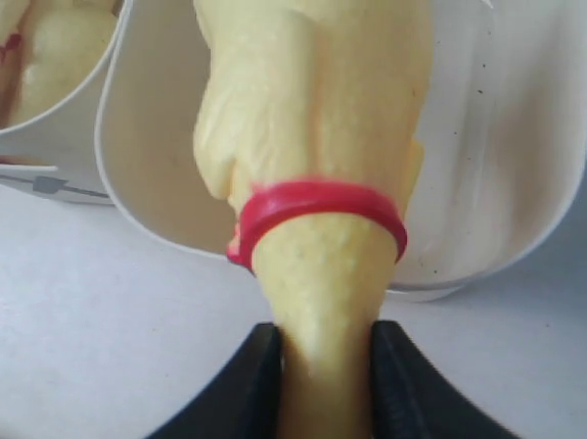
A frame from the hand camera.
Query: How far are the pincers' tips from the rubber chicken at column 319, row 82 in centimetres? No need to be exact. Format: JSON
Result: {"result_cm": 6}
